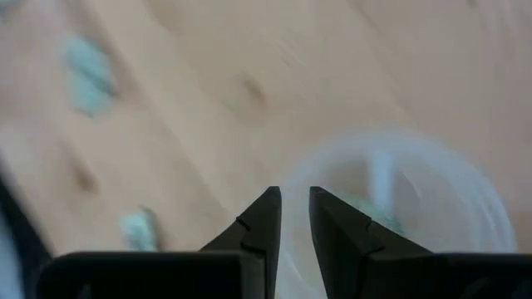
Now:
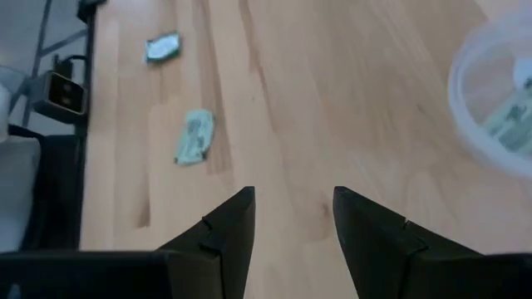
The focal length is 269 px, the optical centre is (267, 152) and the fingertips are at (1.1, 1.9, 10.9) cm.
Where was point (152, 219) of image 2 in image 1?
[100, 187]
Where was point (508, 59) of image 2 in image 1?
out of view
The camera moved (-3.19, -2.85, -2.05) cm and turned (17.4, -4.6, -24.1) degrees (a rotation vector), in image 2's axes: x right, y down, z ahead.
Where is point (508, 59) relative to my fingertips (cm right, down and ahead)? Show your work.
Same point in image 1: out of view, so can't triangulate
Depth ≈ 18.5 cm
Right of the camera ≈ 16.8 cm
Down from the camera ≈ -6.5 cm
Offset = (right, down, depth) − fingertips = (16.8, -6.5, 18.5) − (1.1, 1.9, 10.9) = (15.7, -8.4, 7.6) cm
Would the fingertips close on that exact spot? no
